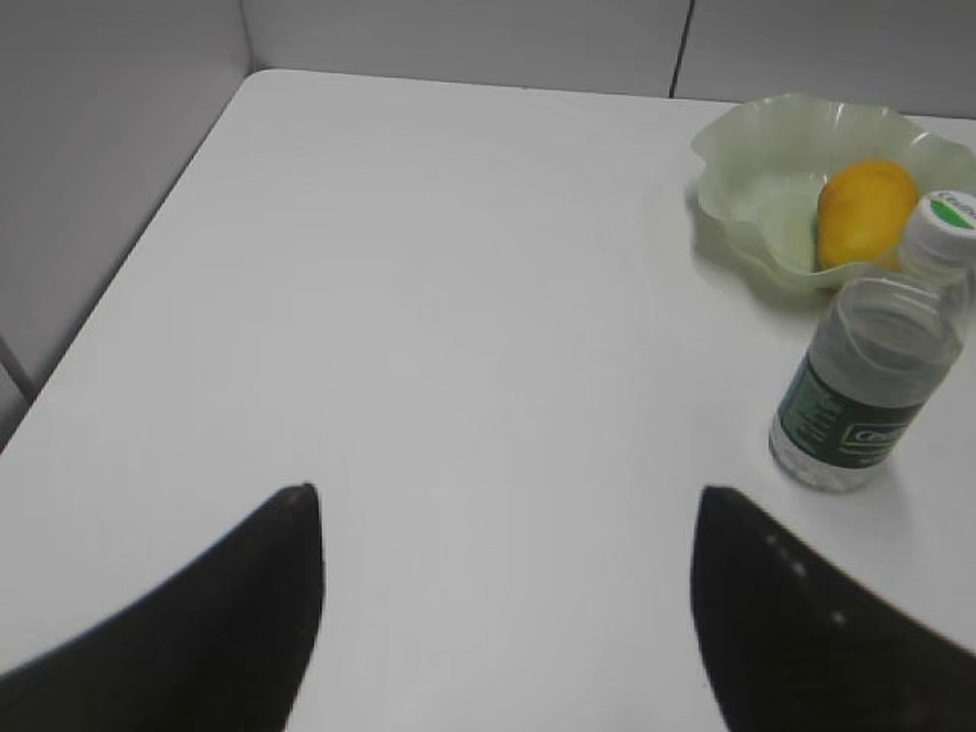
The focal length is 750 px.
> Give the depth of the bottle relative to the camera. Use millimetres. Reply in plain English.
About 333 mm from the camera.
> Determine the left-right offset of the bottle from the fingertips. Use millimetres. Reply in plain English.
172 mm right, approximately.
